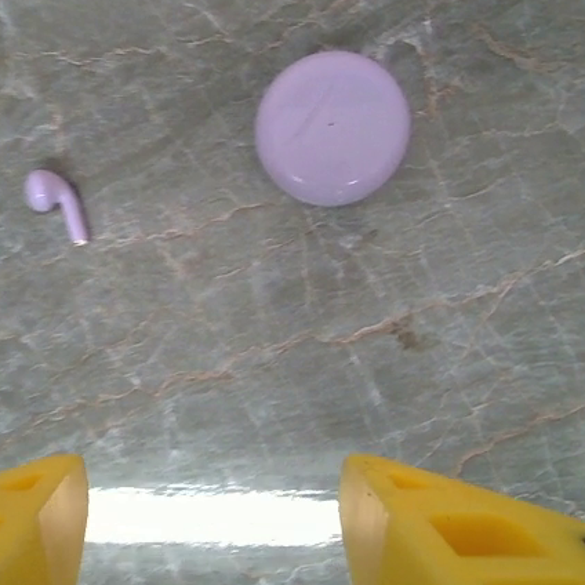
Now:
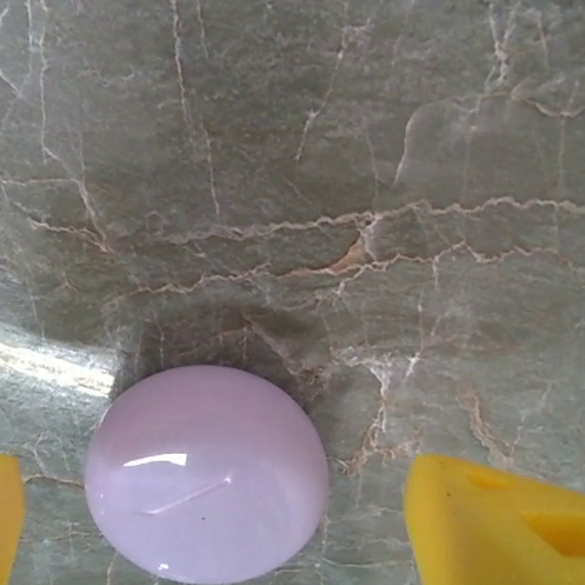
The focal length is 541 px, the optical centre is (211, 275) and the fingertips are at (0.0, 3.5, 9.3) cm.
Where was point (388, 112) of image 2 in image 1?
out of view
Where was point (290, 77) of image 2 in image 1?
out of view
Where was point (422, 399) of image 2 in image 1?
[448, 45]
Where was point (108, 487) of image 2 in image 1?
[271, 136]
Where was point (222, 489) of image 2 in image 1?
[337, 90]
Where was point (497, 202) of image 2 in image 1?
out of view
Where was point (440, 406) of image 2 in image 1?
[462, 44]
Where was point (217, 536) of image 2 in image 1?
[345, 134]
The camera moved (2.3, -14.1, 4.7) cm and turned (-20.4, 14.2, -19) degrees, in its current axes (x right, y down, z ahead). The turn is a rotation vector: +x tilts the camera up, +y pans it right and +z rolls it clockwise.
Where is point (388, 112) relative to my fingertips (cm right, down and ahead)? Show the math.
Same point in image 1: out of view, so can't triangulate
Estimated depth ~ 9.4 cm
Right of the camera = (x - centre x) * depth / focal length = (388 - 211) * 9.4 / 541 = 3.1 cm
Down from the camera = (y - centre y) * depth / focal length = (112 - 275) * 9.4 / 541 = -2.8 cm
Offset = (right, down, depth) - fingertips = (3.1, -2.8, 9.4) - (0.0, 3.5, 9.3) = (3.1, -6.3, 0.1) cm
Would closing now pinch that exact spot? no
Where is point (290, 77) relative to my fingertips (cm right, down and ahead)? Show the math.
Same point in image 1: out of view, so can't triangulate
Estimated depth ~ 9.3 cm
Right of the camera = (x - centre x) * depth / focal length = (290 - 211) * 9.3 / 541 = 1.4 cm
Down from the camera = (y - centre y) * depth / focal length = (77 - 275) * 9.3 / 541 = -3.4 cm
Offset = (right, down, depth) - fingertips = (1.4, -3.4, 9.3) - (0.0, 3.5, 9.3) = (1.4, -6.9, 0.0) cm
Would closing now pinch that exact spot? no
